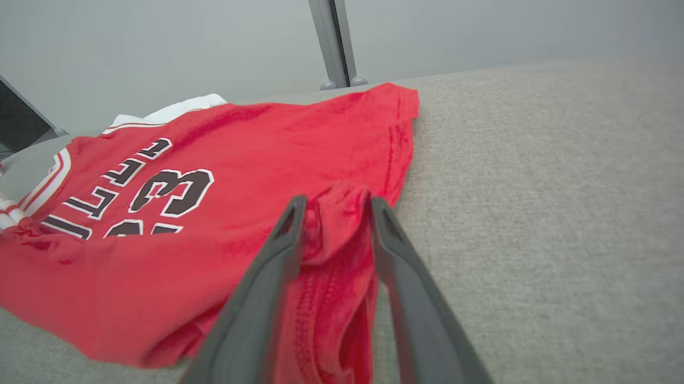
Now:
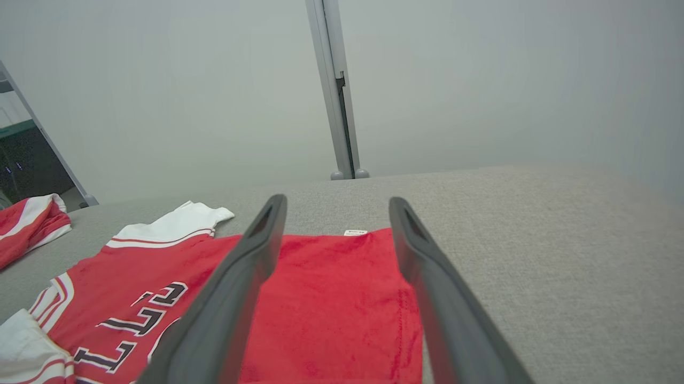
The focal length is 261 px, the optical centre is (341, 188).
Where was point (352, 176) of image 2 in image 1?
[347, 84]
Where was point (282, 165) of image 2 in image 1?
[258, 77]
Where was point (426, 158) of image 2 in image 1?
[442, 58]
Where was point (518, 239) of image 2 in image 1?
[601, 182]
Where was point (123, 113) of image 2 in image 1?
[55, 23]
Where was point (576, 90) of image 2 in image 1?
out of view
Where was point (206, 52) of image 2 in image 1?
out of view
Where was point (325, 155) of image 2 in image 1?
[310, 59]
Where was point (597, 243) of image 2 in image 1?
out of view
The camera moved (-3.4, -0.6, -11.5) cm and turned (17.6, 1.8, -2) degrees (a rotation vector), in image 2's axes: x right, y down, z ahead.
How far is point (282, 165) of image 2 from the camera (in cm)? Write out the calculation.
Match in image 1: (258, 77)
Lens distortion: small
Without the rotation = (258, 77) rotated by (-17.6, -1.8, 2) degrees = (258, 160)
Disparity in x = 258 − 282 = -24 px
Pixels from centre = 258 − 341 = -83 px
Depth = (focal length × move right − pixels from centre × move ahead) / disparity = (261 × (-3.4) − (-83) × (-11.5)) / (-24) = (-887.4 − 954.5) / (-24) = -1841.9 / (-24) = 76.7 cm
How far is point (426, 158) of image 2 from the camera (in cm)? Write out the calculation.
Match in image 1: (442, 58)
Lens distortion: small
Without the rotation = (442, 58) rotated by (-17.6, -1.8, 2) degrees = (427, 151)
Disparity in y = 151 − 158 = -7 px, too small to triangulate
Depth ≈ 68.4 cm
